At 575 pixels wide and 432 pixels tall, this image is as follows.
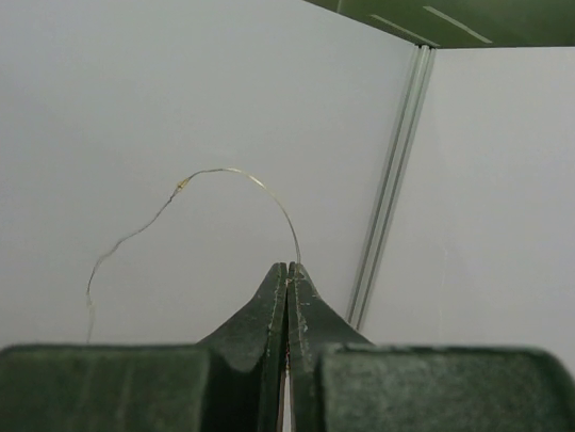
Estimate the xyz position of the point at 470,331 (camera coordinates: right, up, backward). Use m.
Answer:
(0.306, -0.193, -0.692)

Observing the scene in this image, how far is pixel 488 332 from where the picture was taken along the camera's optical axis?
0.667 m

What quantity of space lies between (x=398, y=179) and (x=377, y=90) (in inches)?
6.98

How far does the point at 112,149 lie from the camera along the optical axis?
1.877 ft

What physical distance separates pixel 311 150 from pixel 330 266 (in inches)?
9.35

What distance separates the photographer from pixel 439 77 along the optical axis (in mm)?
772

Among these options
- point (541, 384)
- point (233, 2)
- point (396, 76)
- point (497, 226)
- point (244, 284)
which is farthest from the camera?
point (396, 76)

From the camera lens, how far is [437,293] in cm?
74.7

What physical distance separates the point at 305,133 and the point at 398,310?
38.8cm

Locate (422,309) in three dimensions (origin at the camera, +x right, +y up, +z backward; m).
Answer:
(0.250, -0.174, -0.770)

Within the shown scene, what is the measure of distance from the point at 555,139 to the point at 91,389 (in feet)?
2.356

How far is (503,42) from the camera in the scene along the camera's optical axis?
94.54 inches

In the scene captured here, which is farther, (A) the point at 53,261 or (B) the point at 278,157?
(B) the point at 278,157

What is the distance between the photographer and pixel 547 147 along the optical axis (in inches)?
24.18

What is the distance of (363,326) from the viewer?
88.3cm

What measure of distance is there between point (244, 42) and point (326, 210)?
1.078 ft

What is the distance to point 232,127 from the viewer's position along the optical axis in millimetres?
652

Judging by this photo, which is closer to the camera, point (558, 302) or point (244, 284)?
point (558, 302)

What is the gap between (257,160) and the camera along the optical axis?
2.260 ft

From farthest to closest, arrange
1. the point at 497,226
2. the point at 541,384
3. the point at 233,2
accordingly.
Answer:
the point at 497,226 > the point at 233,2 > the point at 541,384

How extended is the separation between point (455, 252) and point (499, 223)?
92 millimetres

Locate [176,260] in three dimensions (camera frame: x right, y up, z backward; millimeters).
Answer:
(-176, -71, -660)

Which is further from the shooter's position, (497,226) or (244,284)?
(244,284)
